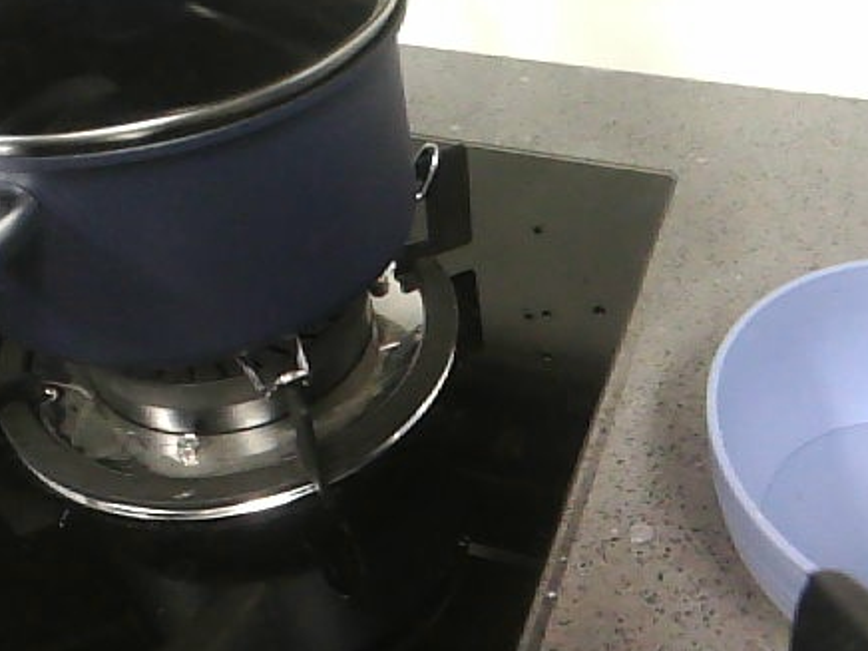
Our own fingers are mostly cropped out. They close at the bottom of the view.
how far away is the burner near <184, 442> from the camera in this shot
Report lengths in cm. The distance from the camera to the burner near <184, 442> comes out to 35.4 cm.
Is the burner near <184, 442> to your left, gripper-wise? yes
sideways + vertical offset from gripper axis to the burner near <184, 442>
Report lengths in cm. The in-plane displacement from the gripper axis to the burner near <184, 442> amounts to 12.7 cm left and 7.4 cm down.
